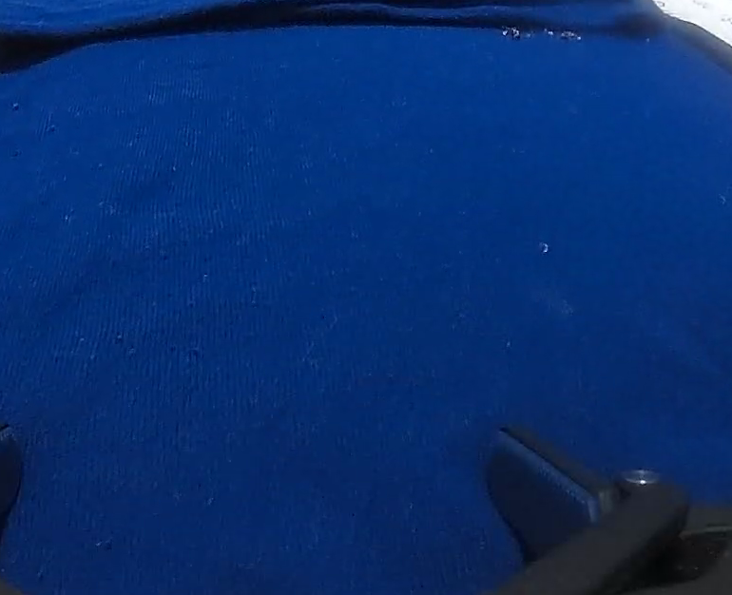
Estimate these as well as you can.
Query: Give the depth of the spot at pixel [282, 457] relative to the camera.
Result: Approximately 14.8 cm.
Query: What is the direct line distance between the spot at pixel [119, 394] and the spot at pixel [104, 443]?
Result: Looks like 1.5 cm.
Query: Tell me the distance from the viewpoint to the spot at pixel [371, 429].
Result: 15.7 cm.
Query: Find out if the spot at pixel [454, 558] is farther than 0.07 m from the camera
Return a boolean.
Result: true
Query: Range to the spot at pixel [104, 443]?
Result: About 14.4 cm.
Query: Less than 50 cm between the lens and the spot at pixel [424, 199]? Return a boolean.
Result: true
